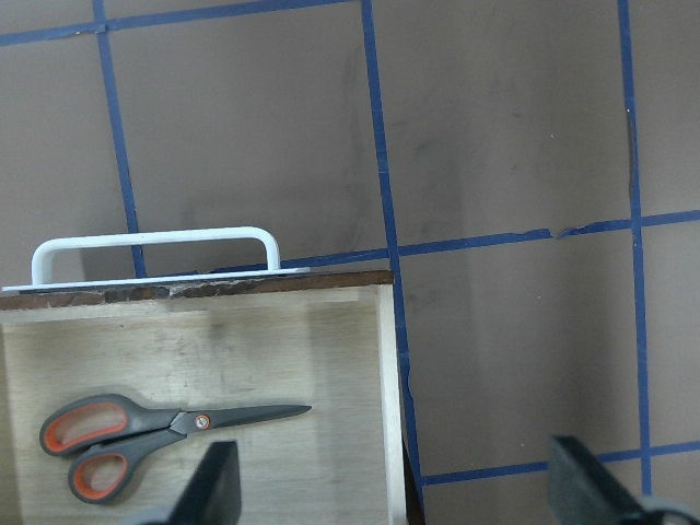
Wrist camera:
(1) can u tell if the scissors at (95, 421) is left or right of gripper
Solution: left
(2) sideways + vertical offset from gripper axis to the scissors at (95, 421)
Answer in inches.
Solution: 8.0 in left and 3.2 in down
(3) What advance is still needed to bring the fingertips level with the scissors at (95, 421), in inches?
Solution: 8.3 in
